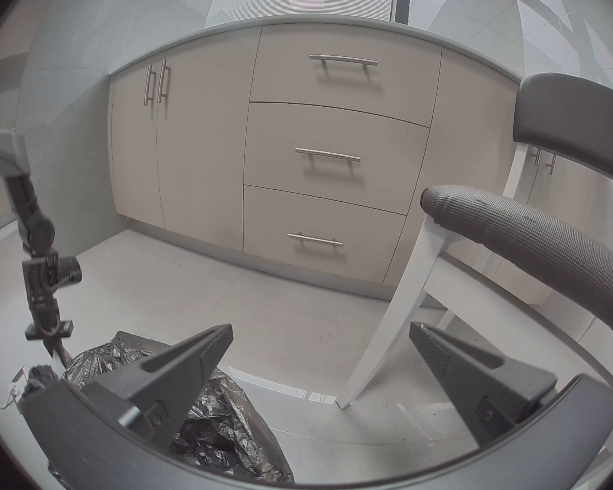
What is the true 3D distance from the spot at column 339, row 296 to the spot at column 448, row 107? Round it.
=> ~64 cm.
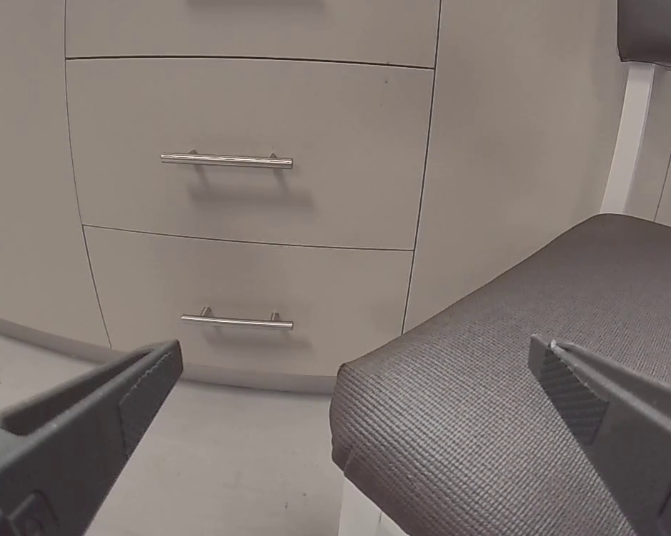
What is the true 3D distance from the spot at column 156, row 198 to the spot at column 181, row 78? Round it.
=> ~15 cm.
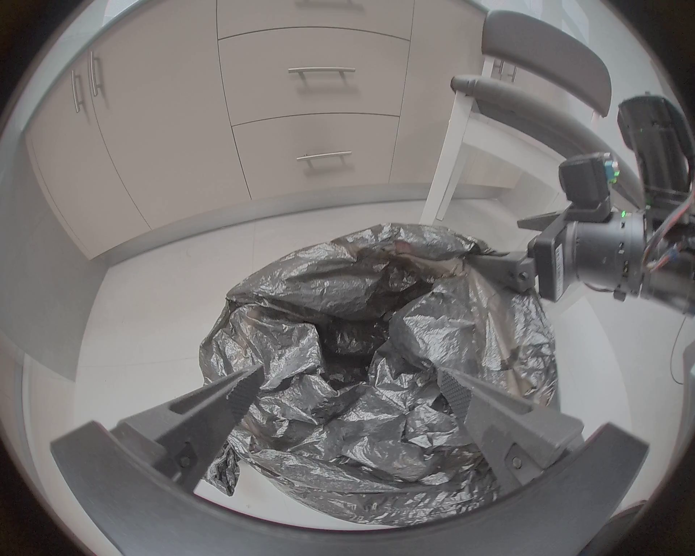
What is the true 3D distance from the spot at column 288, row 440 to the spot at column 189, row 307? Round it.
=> ~49 cm.
